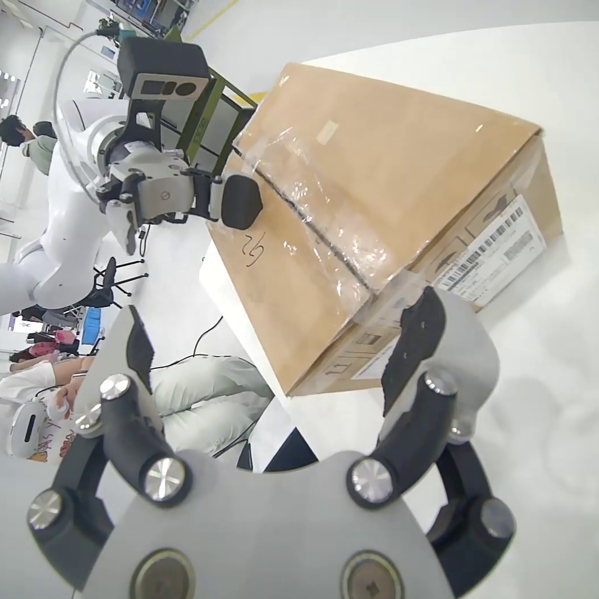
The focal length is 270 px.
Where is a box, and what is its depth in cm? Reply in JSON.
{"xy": [389, 189], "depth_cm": 18.4}
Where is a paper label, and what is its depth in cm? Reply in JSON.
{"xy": [511, 242], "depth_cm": 18.9}
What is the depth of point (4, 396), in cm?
80.7
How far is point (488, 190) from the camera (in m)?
0.141
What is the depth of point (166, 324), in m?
2.472
